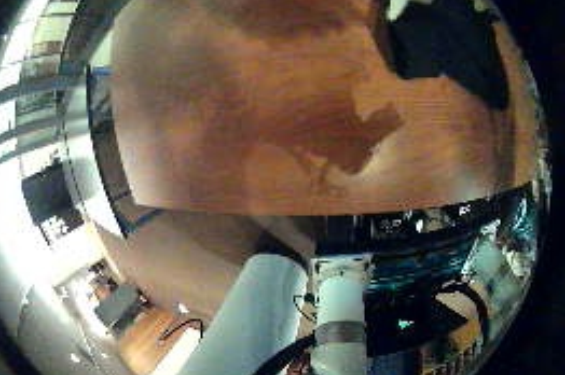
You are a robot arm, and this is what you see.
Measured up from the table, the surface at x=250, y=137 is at 0 cm.
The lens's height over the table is 21 cm.
